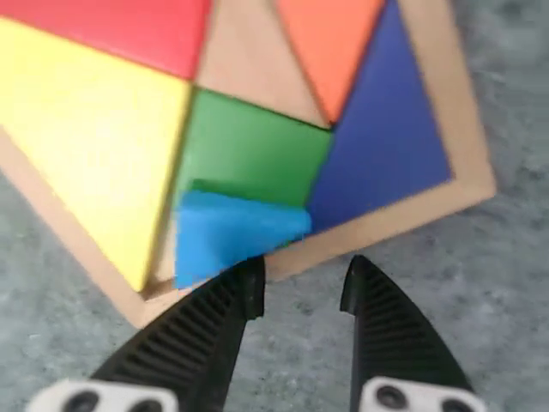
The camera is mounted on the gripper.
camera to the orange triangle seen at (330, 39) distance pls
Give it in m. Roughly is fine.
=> 0.09 m, roughly.
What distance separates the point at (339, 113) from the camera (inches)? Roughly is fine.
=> It's 4 in away.
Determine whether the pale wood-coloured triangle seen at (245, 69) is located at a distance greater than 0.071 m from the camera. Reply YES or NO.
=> YES
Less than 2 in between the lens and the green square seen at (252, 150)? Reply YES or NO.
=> NO
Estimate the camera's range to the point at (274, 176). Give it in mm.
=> It's 108 mm away.
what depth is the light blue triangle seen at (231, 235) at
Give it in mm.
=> Somewhere near 112 mm.
